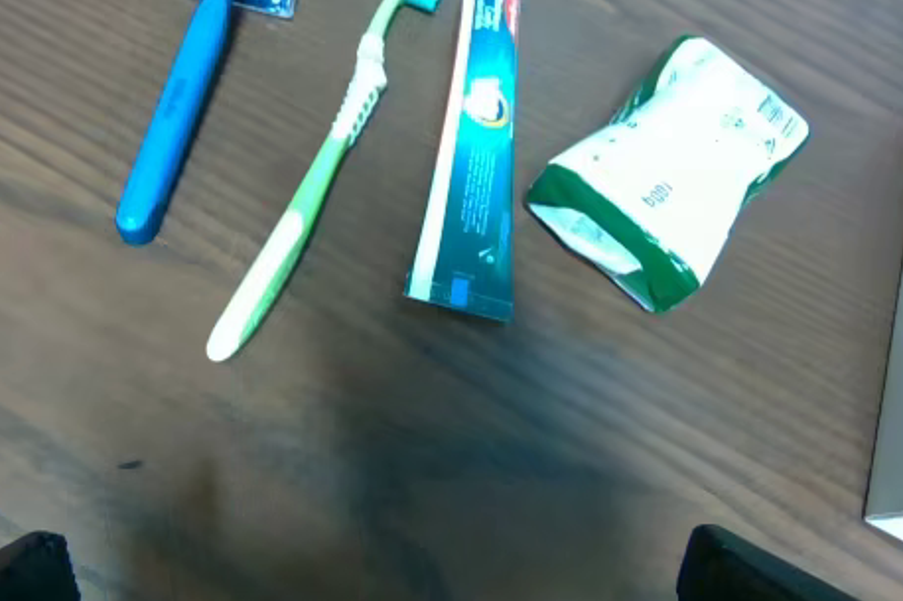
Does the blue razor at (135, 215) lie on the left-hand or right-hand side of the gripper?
left
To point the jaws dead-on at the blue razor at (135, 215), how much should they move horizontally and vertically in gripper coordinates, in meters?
0.064 m to the left, then 0.023 m up
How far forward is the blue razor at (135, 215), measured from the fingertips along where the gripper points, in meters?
0.108 m
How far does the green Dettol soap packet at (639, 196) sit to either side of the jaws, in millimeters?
81 mm to the right
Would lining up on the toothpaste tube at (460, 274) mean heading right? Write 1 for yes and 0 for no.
1
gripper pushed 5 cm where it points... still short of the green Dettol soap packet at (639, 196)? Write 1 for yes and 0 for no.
1
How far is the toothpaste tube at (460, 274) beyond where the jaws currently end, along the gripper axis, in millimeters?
109 mm
